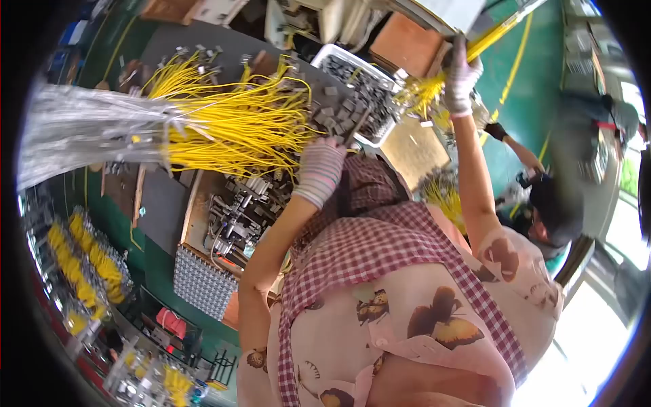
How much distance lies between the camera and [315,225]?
441 mm

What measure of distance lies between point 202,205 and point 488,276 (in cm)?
84.4

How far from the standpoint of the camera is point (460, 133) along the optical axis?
30.6 centimetres

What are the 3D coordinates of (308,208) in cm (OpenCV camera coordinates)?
(-4.9, 1.9, 37.1)

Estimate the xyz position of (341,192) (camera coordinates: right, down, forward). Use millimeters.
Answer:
(12, -11, 437)

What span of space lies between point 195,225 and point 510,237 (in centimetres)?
93.6

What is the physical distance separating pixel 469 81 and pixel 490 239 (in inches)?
9.89

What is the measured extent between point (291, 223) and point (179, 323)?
10.540 ft

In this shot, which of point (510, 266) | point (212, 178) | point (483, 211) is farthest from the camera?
point (212, 178)

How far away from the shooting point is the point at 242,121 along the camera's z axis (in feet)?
1.20

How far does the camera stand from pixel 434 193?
1124mm

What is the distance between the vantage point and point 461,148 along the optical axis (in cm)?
31.5

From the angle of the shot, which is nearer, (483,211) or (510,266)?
(510,266)

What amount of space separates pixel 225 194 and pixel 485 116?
6.223ft

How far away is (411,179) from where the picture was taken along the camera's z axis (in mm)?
1499

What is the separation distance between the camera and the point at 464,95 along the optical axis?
0.27 m

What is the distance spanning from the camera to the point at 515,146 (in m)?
0.73

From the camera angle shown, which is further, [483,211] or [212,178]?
[212,178]

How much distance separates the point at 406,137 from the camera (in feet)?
4.41

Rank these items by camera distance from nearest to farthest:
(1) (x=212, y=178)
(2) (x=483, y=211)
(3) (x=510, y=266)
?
(3) (x=510, y=266), (2) (x=483, y=211), (1) (x=212, y=178)

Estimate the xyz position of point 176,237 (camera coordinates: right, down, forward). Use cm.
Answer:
(-74.2, 18.6, 75.0)

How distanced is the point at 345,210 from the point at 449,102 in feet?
0.96
